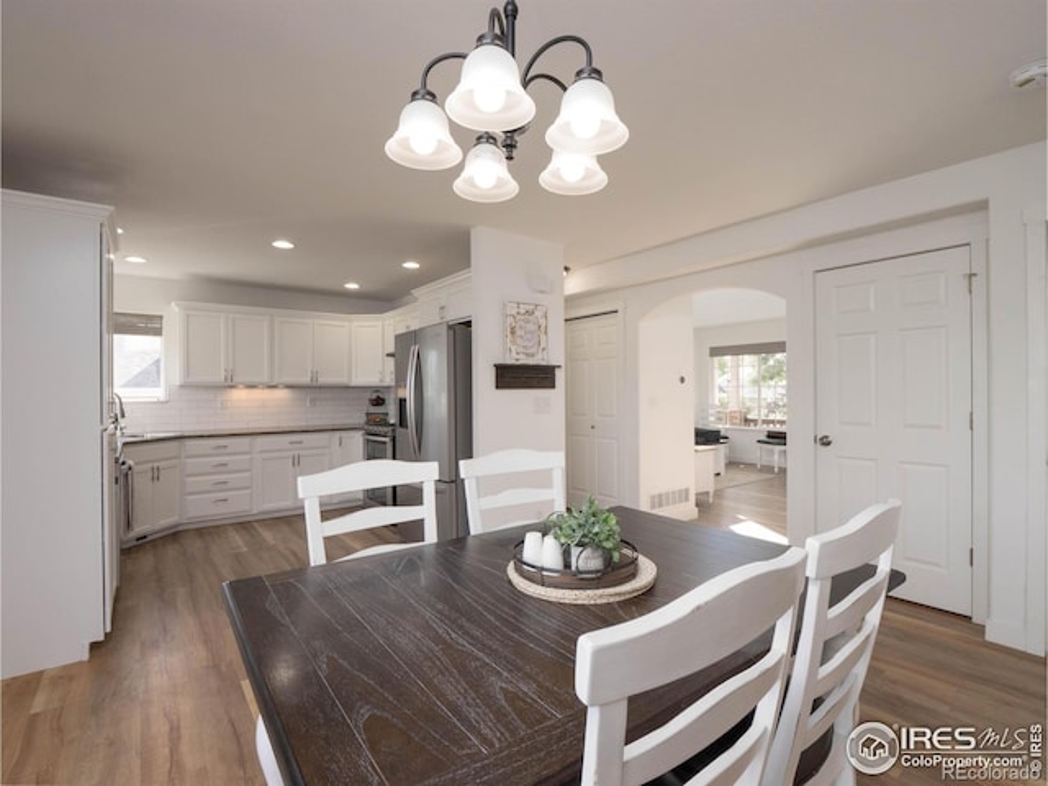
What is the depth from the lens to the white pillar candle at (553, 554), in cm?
129.8
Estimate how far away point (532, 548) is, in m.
1.340
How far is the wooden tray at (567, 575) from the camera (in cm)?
126.5
